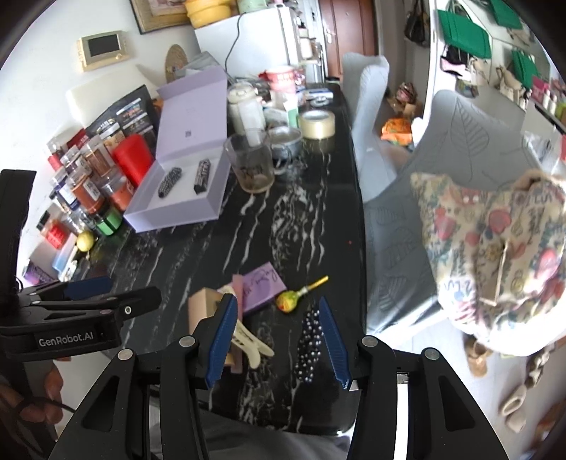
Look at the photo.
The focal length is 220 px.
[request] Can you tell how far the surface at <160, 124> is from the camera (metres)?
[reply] approx. 0.520 metres
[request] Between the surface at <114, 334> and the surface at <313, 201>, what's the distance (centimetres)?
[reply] approx. 37.1 centimetres
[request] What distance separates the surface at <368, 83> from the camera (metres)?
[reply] approx. 0.441 metres
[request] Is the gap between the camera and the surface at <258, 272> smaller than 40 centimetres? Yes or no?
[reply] yes
